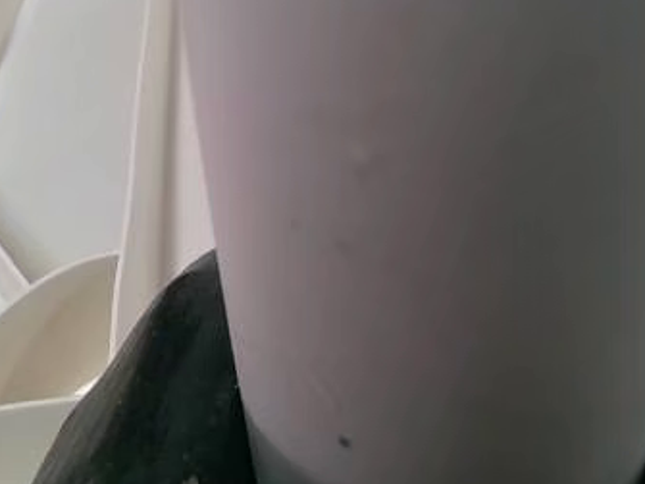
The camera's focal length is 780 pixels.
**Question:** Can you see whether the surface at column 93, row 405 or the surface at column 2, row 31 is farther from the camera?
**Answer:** the surface at column 2, row 31

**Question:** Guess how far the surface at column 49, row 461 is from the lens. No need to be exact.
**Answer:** 0.06 m

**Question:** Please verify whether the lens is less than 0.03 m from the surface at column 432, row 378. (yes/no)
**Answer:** no

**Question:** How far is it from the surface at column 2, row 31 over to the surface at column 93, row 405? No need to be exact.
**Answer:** 0.21 m

